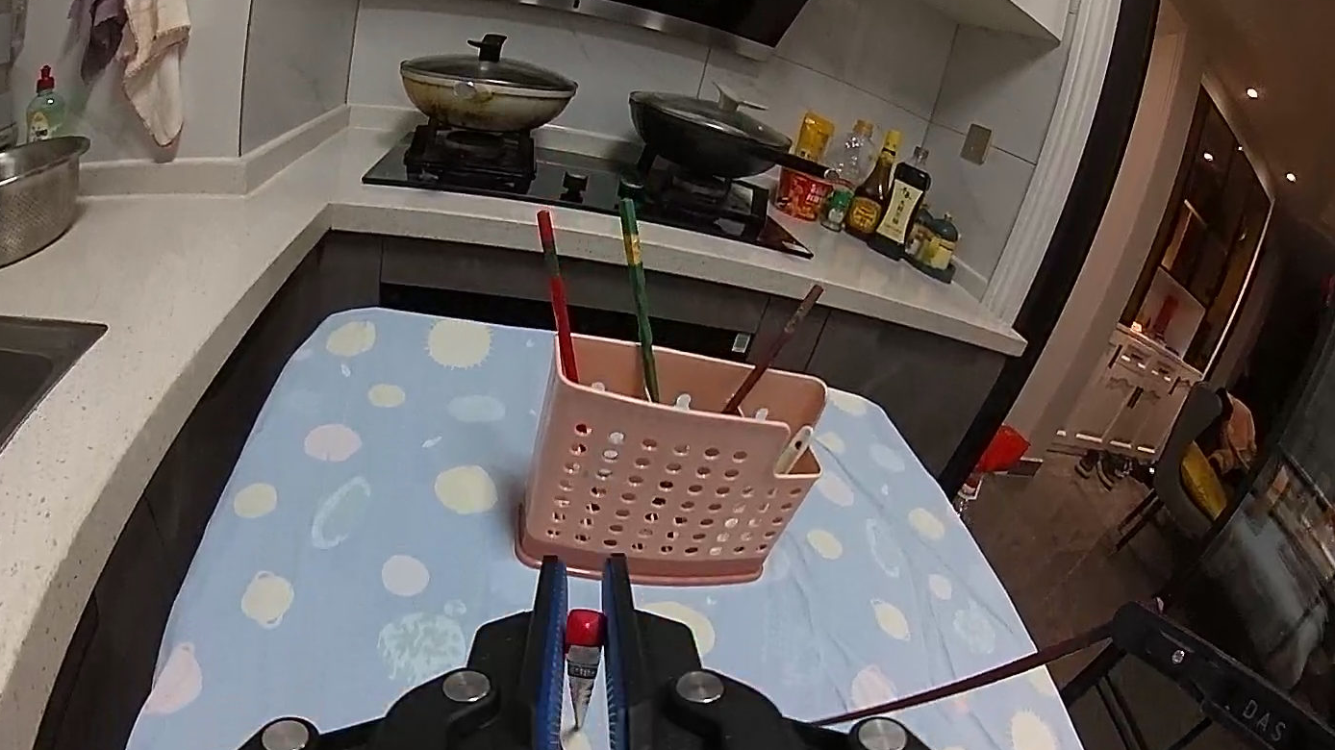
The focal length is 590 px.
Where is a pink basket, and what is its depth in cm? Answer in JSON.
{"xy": [669, 466], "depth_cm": 34.1}
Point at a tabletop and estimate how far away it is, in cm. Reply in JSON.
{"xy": [410, 486], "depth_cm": 41.4}
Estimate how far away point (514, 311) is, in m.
0.861
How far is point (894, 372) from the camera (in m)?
1.010
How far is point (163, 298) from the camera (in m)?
0.440
